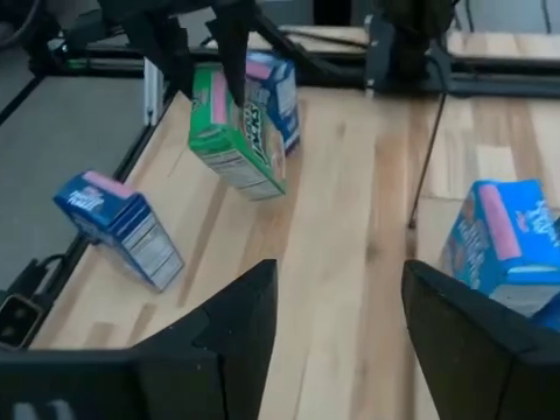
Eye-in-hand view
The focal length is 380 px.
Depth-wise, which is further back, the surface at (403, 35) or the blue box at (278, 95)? The surface at (403, 35)
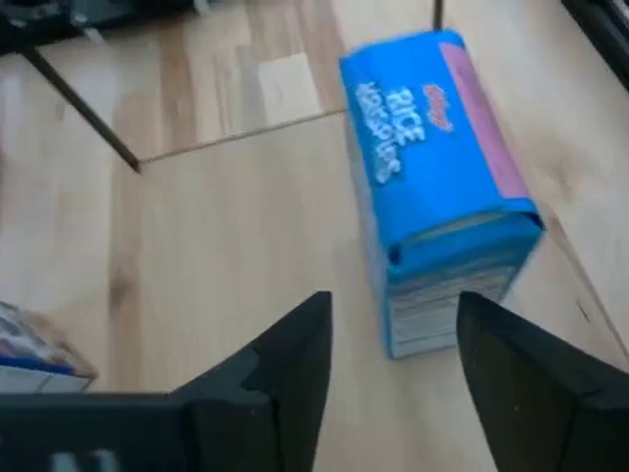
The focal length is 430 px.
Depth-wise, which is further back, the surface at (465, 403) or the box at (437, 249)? The surface at (465, 403)
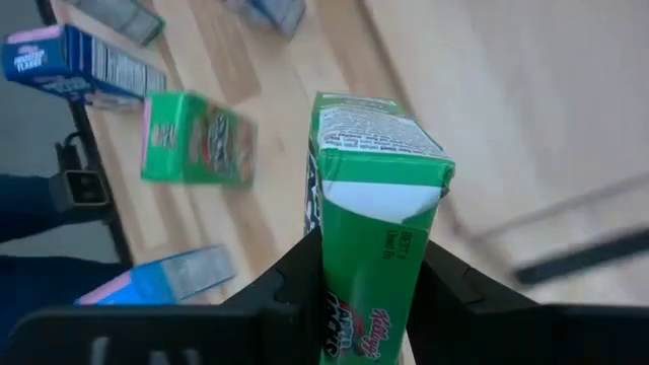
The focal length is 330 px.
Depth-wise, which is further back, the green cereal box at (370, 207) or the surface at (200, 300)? The surface at (200, 300)
